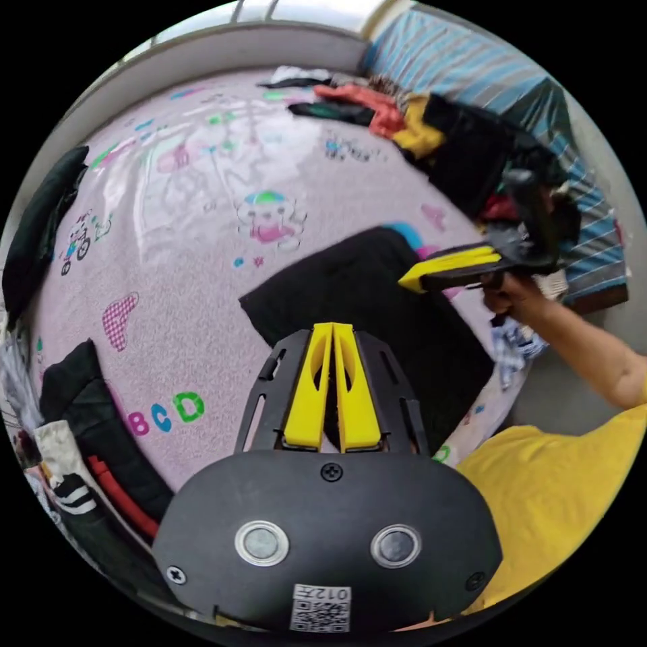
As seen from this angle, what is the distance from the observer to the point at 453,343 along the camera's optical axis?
1.030 feet

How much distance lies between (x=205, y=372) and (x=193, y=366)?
21mm

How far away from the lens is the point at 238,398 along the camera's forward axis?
240 mm

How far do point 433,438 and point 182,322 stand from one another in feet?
1.545

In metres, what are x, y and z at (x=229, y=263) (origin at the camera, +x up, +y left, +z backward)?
(0.105, 0.152, -0.265)

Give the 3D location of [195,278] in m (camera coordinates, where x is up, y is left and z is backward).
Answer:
(0.079, 0.202, -0.245)

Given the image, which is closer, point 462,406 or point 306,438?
point 306,438

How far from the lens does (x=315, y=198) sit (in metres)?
0.328

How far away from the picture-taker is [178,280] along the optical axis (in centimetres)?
23.6

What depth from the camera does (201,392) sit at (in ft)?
0.726

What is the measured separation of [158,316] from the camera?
217mm

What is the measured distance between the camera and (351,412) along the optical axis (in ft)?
0.234

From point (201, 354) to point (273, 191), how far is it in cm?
32.5

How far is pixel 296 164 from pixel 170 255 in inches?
13.19

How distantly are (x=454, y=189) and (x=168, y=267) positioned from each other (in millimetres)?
795

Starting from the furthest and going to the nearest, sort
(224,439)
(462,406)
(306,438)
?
(462,406) > (224,439) > (306,438)

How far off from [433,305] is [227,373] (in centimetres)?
35.7

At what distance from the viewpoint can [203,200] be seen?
26.7 centimetres

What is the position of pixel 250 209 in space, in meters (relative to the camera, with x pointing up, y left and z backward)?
(0.220, 0.138, -0.289)

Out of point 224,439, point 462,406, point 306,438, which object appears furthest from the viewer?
point 462,406

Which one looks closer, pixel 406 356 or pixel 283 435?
pixel 283 435

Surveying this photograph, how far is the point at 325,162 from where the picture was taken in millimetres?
357

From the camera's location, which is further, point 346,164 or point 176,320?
point 346,164
